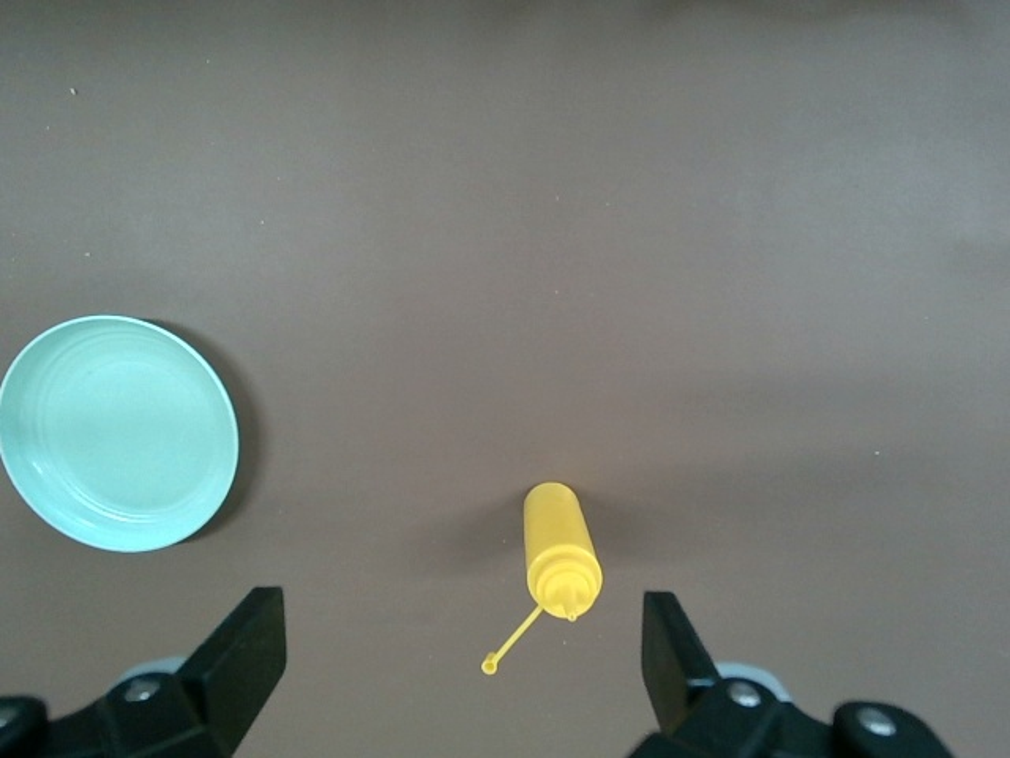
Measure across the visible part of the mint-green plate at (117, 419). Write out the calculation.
Actual span ~ 19.8 cm
Opposite edges: (119, 316), (119, 550)
Apparent span = 550 - 316 = 234 px
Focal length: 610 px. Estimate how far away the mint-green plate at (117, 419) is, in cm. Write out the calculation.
Depth = focal length * actual span / apparent span = 610 * 19.8 / 234 = 51.6 cm
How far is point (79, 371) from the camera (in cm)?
50.2
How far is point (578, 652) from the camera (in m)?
0.548
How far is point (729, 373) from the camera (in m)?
0.503
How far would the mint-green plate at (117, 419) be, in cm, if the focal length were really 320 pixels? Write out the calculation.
Depth = focal length * actual span / apparent span = 320 * 19.8 / 234 = 27.1 cm
